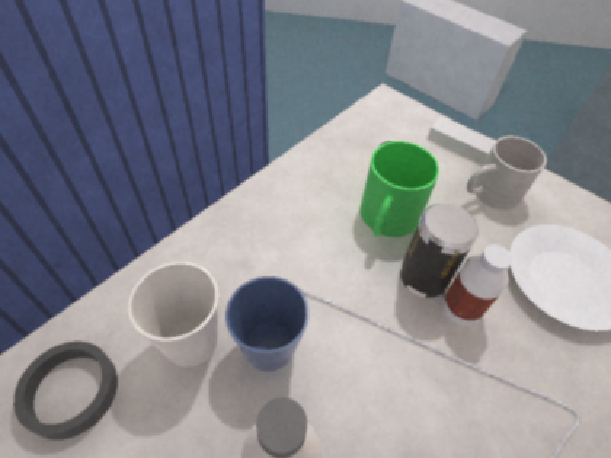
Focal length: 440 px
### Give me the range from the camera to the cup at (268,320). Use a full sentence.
Along the camera's viewing axis, the cup at (268,320) is 535 millimetres out.

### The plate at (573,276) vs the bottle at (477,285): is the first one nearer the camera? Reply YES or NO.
NO

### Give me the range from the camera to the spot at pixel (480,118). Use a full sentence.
The z-distance from the camera to the spot at pixel (480,118) is 2176 millimetres.

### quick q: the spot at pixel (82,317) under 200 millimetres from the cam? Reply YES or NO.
NO

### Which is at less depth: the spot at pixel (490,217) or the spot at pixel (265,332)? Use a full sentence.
Looking at the spot at pixel (490,217) and the spot at pixel (265,332), the camera sits closer to the spot at pixel (265,332).

